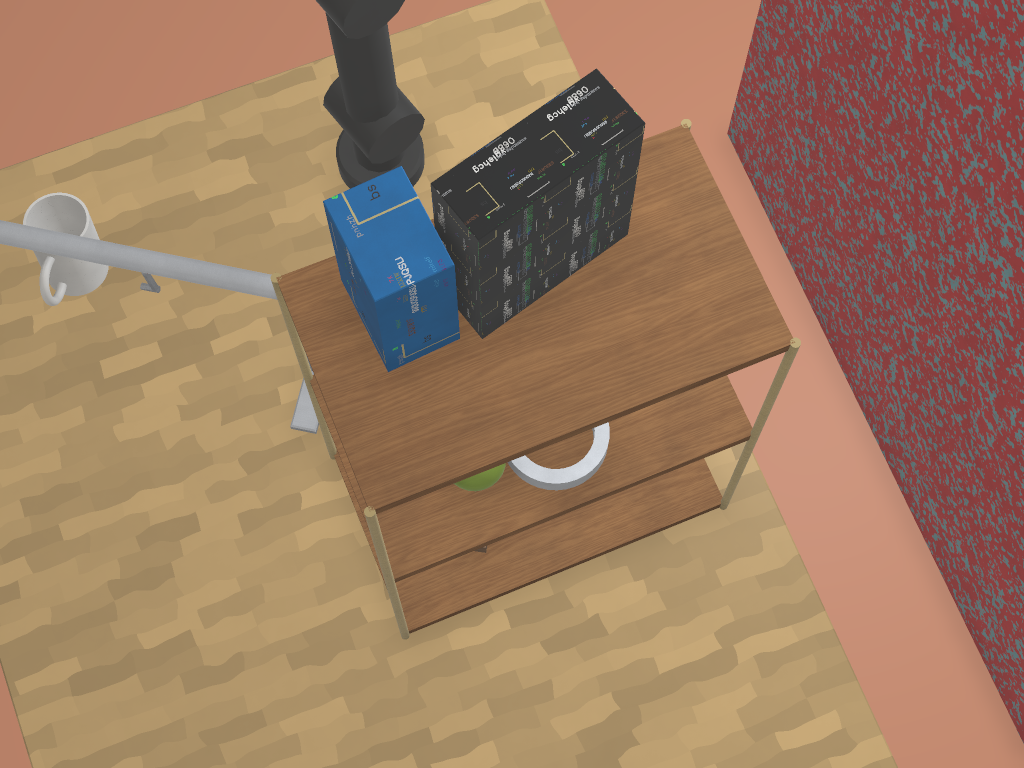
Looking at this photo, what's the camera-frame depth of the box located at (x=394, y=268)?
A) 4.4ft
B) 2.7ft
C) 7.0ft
A)
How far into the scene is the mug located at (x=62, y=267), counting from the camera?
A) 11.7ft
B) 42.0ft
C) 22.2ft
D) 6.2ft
D)
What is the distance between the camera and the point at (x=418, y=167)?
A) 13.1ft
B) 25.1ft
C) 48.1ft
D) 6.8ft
D)
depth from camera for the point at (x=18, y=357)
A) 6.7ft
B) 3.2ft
A)
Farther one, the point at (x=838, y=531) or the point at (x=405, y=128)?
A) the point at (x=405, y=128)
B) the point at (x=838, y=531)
B)
